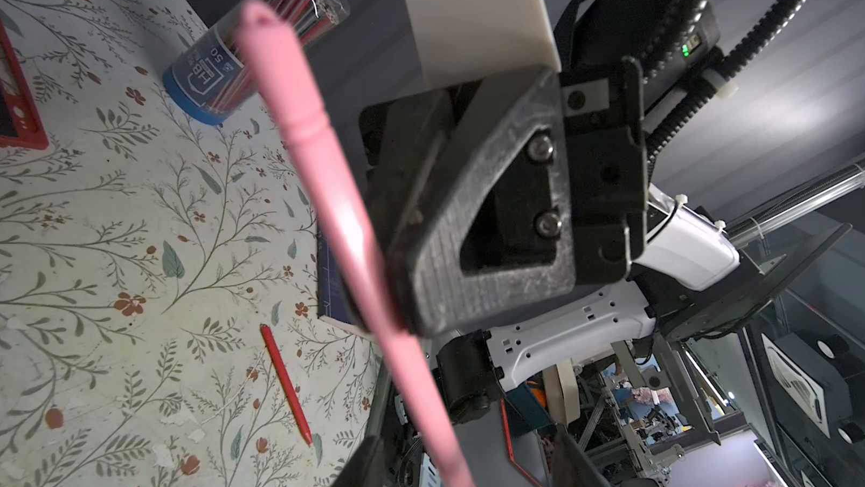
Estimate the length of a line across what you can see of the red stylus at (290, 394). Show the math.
True size ≈ 11.5 cm
Edges: (262, 324), (310, 444)
Apparent size = √((310 − 262)² + (444 − 324)²) = 129 px
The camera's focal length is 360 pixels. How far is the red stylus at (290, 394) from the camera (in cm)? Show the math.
Depth = focal length × true size ÷ apparent size = 360 × 11.5 ÷ 129 = 32.1 cm
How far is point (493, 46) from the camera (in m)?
0.119
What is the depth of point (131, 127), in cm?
32.7
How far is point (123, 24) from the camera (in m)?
0.373
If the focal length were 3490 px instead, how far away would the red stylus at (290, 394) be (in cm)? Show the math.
Depth = focal length × true size ÷ apparent size = 3490 × 11.5 ÷ 129 = 311.1 cm
